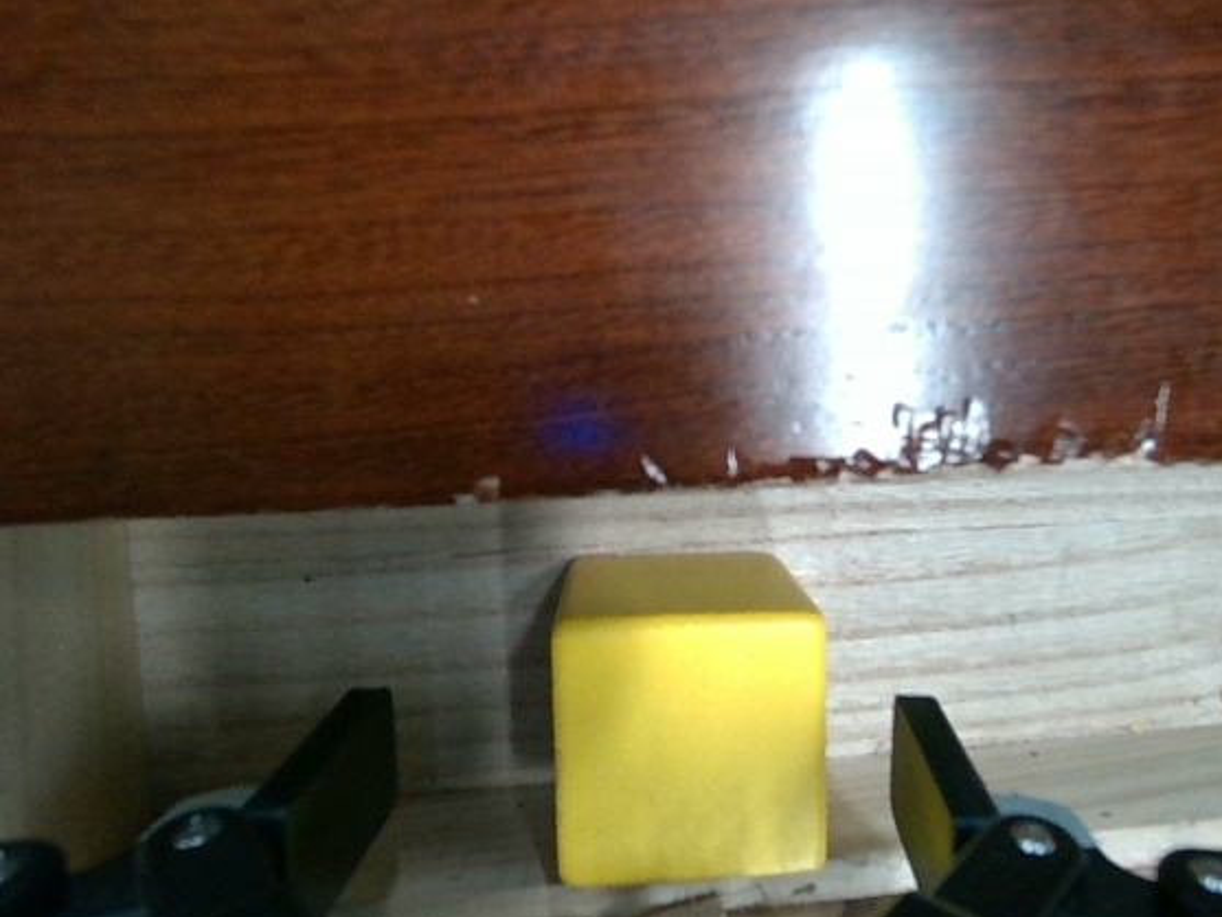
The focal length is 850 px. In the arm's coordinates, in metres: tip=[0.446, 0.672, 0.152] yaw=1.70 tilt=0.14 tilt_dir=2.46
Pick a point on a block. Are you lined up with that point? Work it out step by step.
Block: pixel (687, 718)
Spot straight below the gripper: (651, 716)
Gap right in the image: about 0.006 m
Gap up in the image: about 0.004 m
Image right, in the arm's axes = (cos(yaw), sin(yaw)) = (cos(1.70), sin(1.70)) = (-0.129, 0.992)
Image up, in the arm's axes = (-sin(yaw), cos(yaw)) = (-0.992, -0.129)
Move = gap right * image right + gap up * image up = 0.006 * (-0.129, 0.992) + 0.004 * (-0.992, -0.129) = (-0.005, 0.005) m
Goal = tip + move = (0.446, 0.672) + (-0.005, 0.005) = (0.441, 0.677) m
Distance to move = sqrt((-0.005)^2 + 0.005^2) = 0.007 m
Lined up (within 0.02 m)? 0.007 < 0.02, so yes
